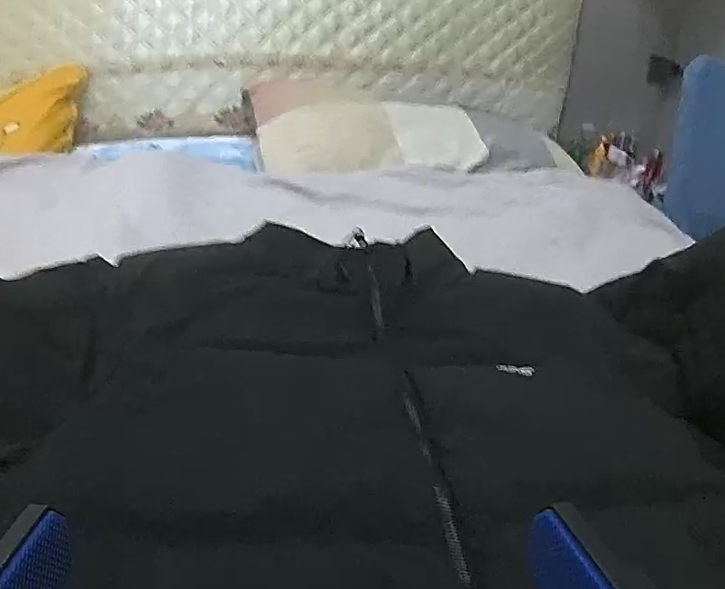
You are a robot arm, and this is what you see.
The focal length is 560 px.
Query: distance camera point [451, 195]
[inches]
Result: 32.8 in.
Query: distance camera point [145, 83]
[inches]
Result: 40.6 in.
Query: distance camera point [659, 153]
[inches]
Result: 52.9 in.
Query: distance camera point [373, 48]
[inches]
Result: 44.1 in.
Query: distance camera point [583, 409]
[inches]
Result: 14.8 in.
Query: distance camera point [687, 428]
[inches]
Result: 14.5 in.
